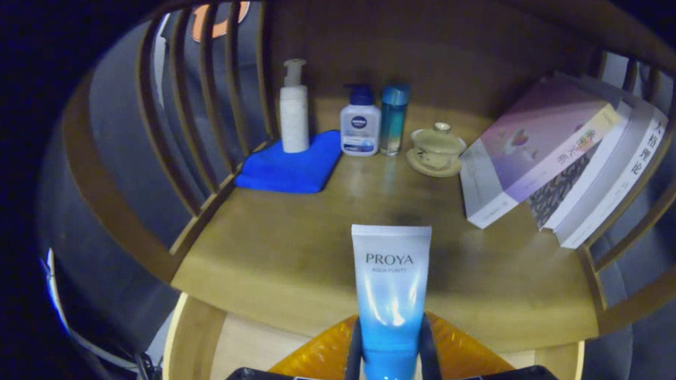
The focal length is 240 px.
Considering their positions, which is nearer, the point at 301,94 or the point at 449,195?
the point at 449,195

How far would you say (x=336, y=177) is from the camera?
13.51 inches

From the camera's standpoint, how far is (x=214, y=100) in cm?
26.0

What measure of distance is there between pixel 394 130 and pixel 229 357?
1.530 feet

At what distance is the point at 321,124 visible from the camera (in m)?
0.408

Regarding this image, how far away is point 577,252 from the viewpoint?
0.188m

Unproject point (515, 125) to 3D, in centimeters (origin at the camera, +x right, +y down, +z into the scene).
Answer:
(22.0, -11.0, 23.7)

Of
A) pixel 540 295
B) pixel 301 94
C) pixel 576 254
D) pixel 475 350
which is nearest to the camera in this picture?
pixel 475 350

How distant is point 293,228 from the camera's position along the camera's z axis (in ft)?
0.880

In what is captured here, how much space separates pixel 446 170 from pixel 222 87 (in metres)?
0.349

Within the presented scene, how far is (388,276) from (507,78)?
1.174ft

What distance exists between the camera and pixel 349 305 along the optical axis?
187 millimetres

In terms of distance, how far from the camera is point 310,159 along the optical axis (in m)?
0.352

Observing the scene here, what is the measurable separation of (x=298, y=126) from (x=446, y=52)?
25.6 cm

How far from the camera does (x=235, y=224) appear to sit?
0.280 m

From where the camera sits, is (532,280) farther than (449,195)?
No

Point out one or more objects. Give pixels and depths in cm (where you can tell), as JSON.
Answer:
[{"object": "countertop", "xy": [283, 249], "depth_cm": 24.5}, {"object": "open drawer", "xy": [189, 339]}, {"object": "lidded cup", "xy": [437, 148], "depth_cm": 29.9}, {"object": "pump bottle", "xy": [294, 107], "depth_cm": 34.4}, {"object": "blue cloth", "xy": [287, 168], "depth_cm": 32.6}]

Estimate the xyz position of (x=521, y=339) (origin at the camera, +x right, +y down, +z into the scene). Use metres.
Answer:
(0.160, 0.155, 0.125)
